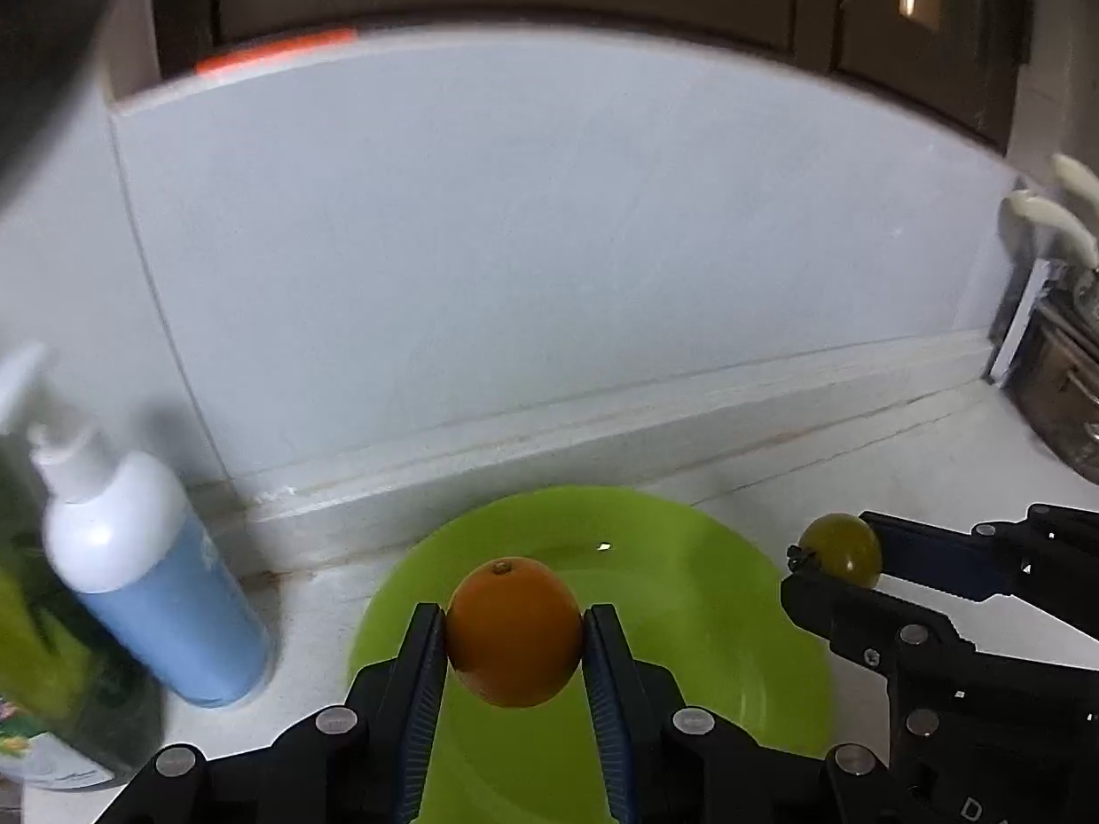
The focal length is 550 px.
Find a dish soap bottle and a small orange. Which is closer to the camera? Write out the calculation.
Dish soap bottle: at (128, 541), depth ≈ 14.6 cm
Small orange: at (512, 621), depth ≈ 10.3 cm
Comparison: 10.3 < 14.6
Closer: small orange
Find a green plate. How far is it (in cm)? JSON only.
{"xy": [512, 821], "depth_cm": 18.7}
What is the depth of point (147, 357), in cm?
19.2
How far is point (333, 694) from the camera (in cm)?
23.6
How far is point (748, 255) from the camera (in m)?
0.266
